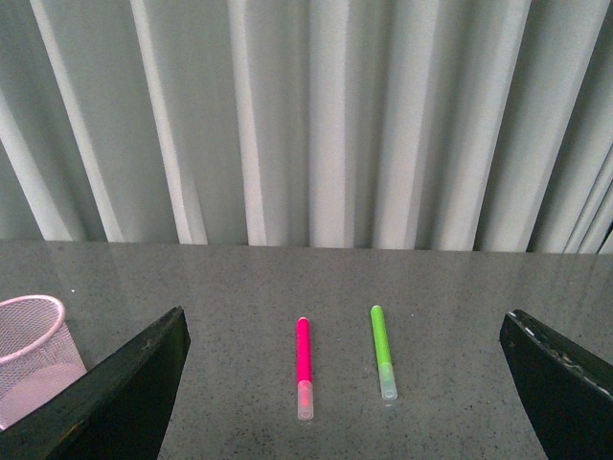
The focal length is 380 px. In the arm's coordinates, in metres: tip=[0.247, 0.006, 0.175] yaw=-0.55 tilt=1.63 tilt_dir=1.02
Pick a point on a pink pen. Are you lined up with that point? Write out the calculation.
Pink pen: pixel (303, 330)
Where the gripper would land, going straight down: below the picture
Gap right in the picture: about -0.020 m
Gap up in the picture: about 0.280 m
Picture right, in the arm's axes = (cos(yaw), sin(yaw)) = (cos(-0.55), sin(-0.55)) = (0.853, -0.523)
Picture up, in the arm's axes = (-sin(yaw), cos(yaw)) = (0.523, 0.853)
Move = gap right * picture right + gap up * picture up = -0.020 * (0.853, -0.523) + 0.280 * (0.523, 0.853) = (0.129, 0.249) m
Target = tip + move = (0.247, 0.006) + (0.129, 0.249) = (0.376, 0.255) m
Length of the move = sqrt(0.129^2 + 0.249^2) = 0.280 m
Lined up (within 0.02 m)? 0.280 >= 0.02, so no
